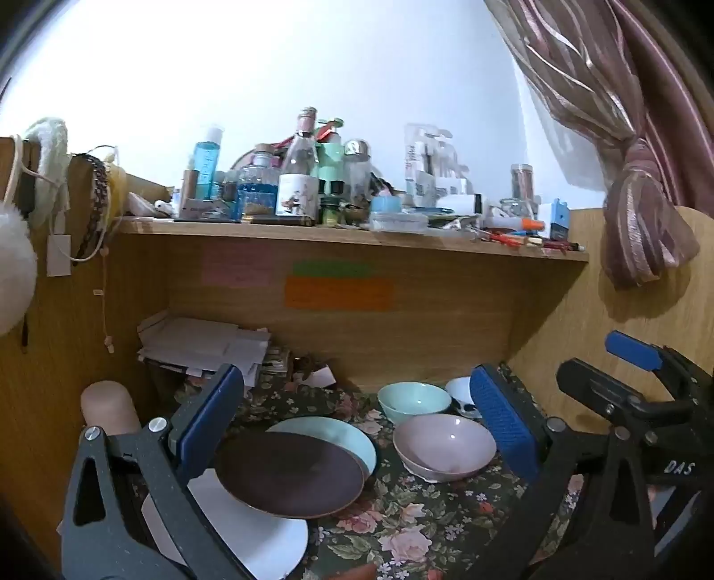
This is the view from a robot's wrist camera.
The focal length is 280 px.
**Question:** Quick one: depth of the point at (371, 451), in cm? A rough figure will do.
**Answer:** 37

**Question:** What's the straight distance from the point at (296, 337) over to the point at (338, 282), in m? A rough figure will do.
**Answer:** 0.14

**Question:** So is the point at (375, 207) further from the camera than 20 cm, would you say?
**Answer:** Yes.

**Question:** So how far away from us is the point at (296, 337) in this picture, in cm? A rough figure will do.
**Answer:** 53

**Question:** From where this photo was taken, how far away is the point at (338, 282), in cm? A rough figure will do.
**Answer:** 53

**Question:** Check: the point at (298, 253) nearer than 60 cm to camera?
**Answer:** Yes.

